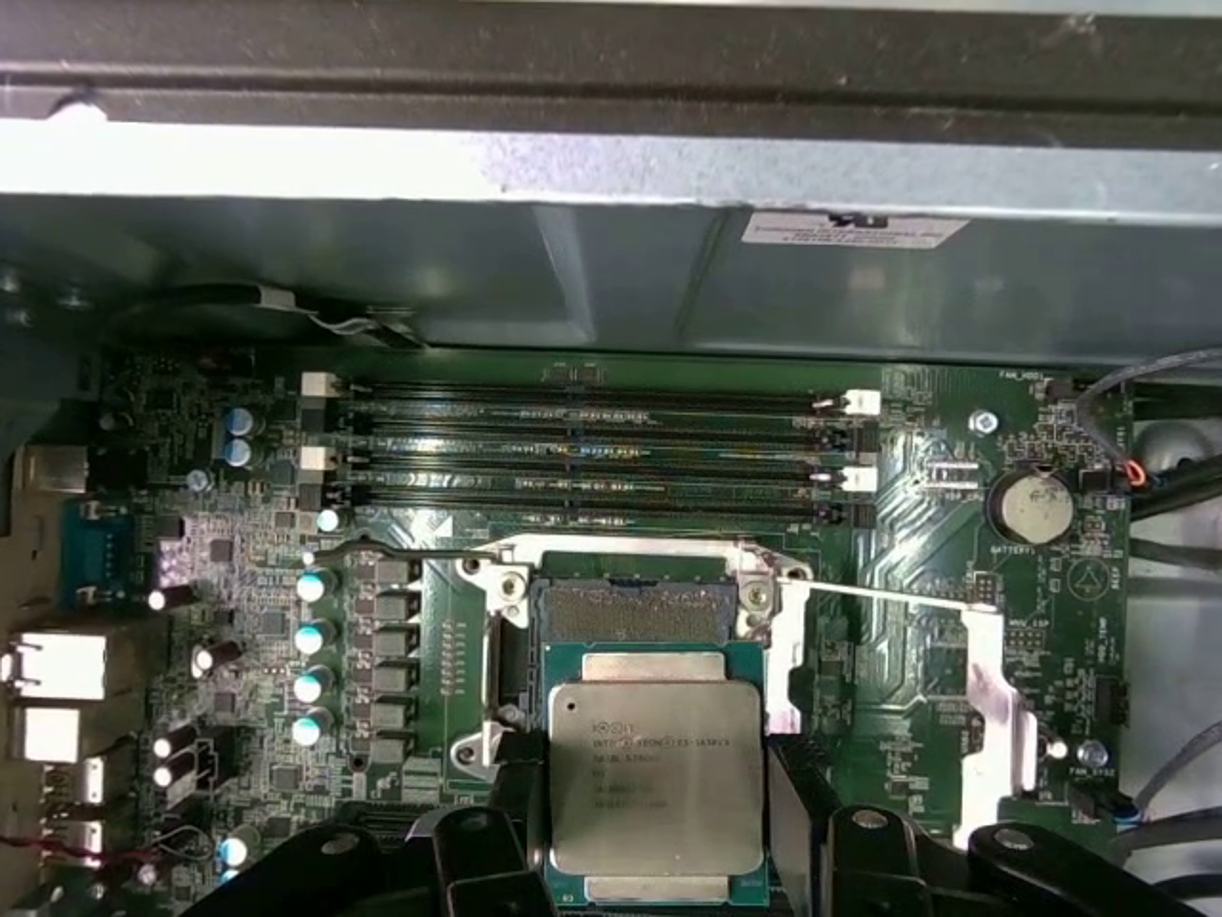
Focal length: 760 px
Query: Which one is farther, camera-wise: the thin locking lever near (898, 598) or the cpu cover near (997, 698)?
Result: That's the thin locking lever.
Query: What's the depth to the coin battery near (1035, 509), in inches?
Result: 8.3in from the camera.
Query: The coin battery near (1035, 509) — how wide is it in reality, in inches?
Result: Around 0.9in, I'd say.
